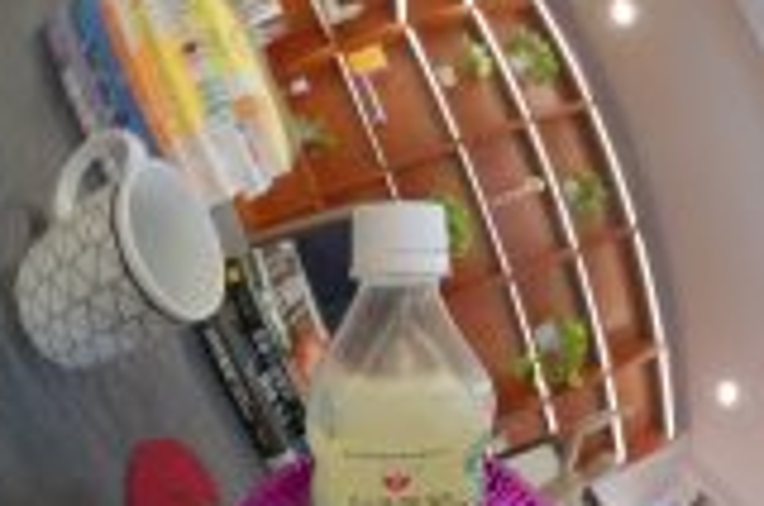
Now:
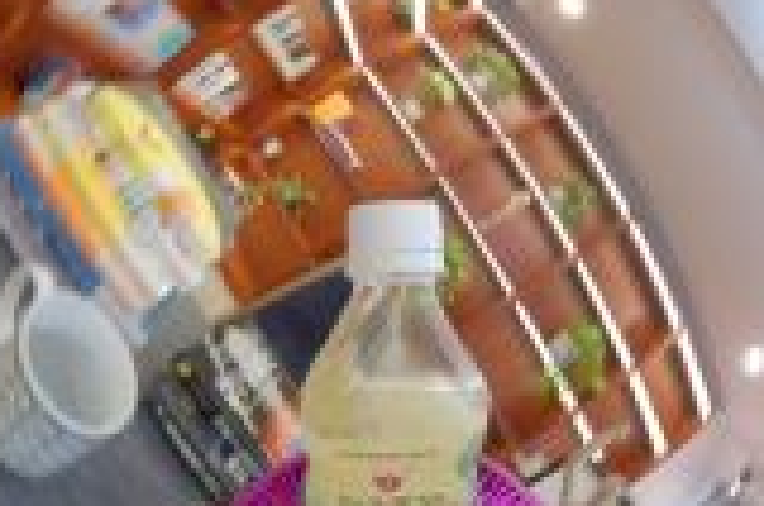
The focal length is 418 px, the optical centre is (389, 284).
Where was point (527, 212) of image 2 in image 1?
[538, 198]
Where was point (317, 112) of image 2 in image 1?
[352, 59]
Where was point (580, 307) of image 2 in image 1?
[570, 301]
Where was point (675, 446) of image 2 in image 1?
[635, 457]
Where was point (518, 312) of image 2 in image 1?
[511, 292]
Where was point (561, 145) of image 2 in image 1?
[583, 142]
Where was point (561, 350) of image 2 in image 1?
[544, 339]
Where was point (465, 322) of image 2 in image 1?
[458, 291]
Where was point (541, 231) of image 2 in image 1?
[548, 219]
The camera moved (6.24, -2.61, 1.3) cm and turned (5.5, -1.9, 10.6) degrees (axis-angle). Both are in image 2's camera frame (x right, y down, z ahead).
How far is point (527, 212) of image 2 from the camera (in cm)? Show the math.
Match in image 1: (538, 198)
Lens distortion: too large to triangulate
Estimated depth ≈ 243.3 cm
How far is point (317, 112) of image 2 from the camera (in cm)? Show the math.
Match in image 1: (352, 59)
Lens distortion: too large to triangulate
Estimated depth ≈ 238.6 cm
